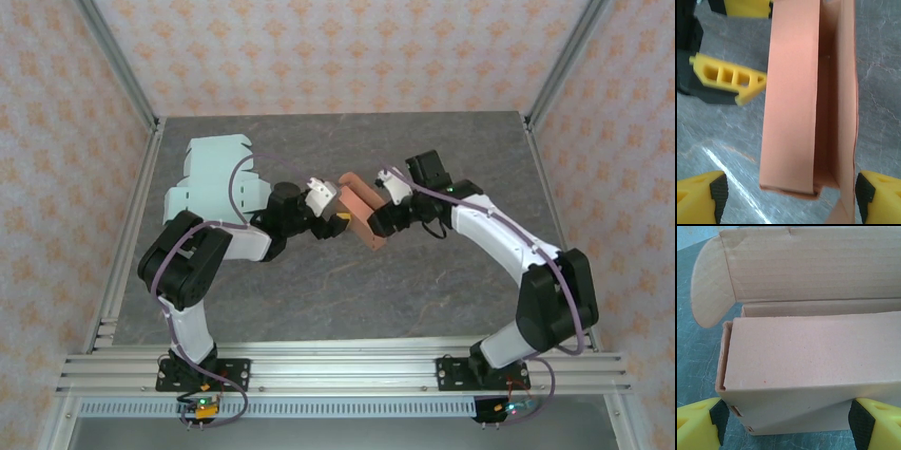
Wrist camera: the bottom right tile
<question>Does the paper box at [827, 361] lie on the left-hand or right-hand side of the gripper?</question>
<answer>right</answer>
